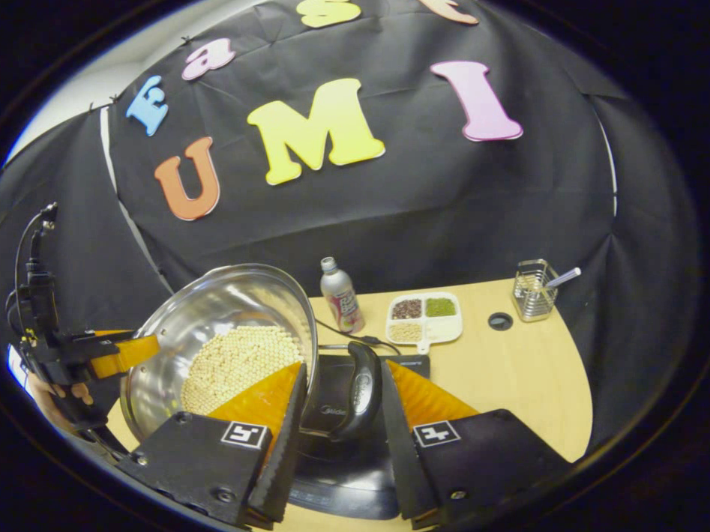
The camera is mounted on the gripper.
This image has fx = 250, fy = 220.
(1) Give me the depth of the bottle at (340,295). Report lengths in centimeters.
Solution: 47.6 centimetres
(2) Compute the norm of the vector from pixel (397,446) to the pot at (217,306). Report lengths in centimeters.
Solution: 27.7 centimetres
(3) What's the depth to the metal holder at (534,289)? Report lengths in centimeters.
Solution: 36.1 centimetres
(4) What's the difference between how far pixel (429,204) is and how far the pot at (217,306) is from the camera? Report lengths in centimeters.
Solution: 34.6 centimetres
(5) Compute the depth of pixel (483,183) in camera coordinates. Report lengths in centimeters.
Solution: 53.7 centimetres
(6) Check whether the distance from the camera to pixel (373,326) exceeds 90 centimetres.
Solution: No
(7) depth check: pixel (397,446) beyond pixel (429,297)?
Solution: No
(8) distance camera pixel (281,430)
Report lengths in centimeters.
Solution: 6.7 centimetres
